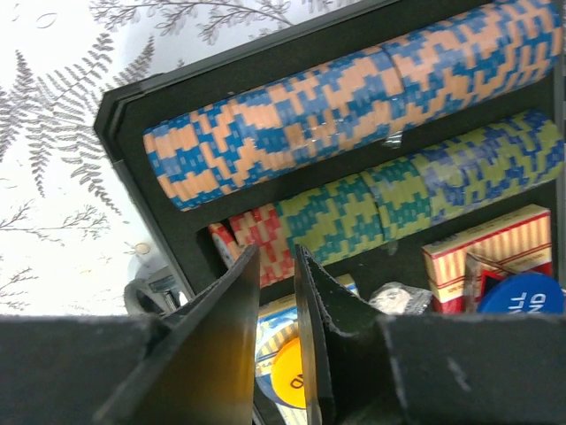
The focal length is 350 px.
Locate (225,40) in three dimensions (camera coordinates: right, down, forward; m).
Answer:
(-0.030, -0.093, 0.184)

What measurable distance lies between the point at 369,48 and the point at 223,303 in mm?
119

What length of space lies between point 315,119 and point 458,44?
0.064 m

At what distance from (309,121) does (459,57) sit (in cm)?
6.5

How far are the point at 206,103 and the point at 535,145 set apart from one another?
0.148 m

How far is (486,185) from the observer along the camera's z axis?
15.7 cm

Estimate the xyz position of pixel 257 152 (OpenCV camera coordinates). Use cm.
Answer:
(-1.0, -2.4, 13.9)

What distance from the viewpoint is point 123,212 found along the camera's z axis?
8.33 inches

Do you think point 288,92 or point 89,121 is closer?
point 288,92

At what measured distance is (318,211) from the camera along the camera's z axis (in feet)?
0.514

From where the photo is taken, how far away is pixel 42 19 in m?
0.171

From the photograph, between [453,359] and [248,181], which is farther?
[248,181]

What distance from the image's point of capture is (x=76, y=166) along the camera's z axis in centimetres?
19.8

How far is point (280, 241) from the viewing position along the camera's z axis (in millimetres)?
157

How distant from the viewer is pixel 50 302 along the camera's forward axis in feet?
0.746

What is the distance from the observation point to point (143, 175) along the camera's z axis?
0.153m

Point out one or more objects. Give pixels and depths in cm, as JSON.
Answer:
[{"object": "red deck", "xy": [495, 243], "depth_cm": 17.9}]

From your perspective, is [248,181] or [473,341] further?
[248,181]
